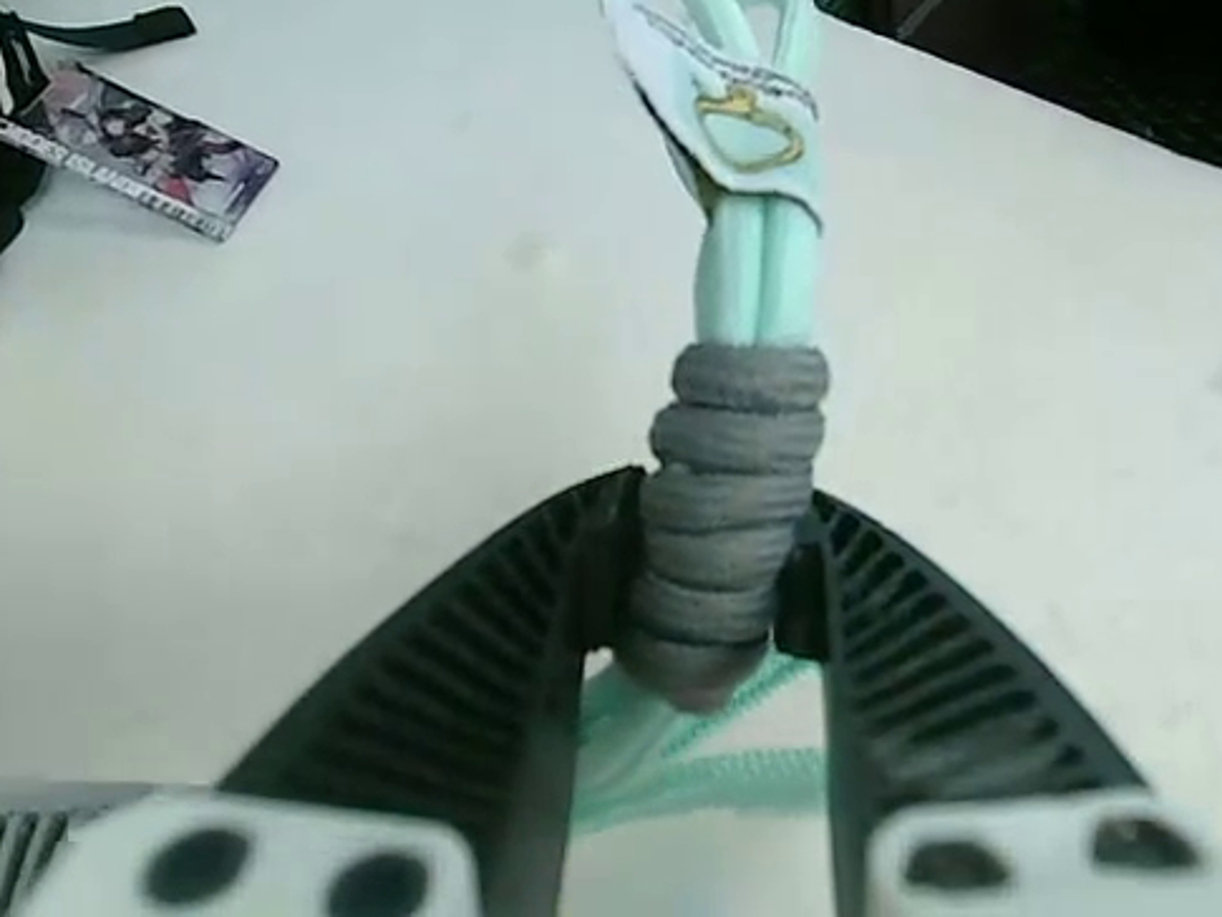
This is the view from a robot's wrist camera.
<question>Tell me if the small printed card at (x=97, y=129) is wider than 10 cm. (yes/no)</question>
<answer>no</answer>
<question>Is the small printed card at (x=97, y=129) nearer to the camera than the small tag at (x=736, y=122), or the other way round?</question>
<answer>the small tag</answer>
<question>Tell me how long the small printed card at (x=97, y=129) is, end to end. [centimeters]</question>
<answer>10.3 cm</answer>
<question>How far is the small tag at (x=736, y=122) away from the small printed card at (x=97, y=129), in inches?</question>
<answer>17.6 in</answer>
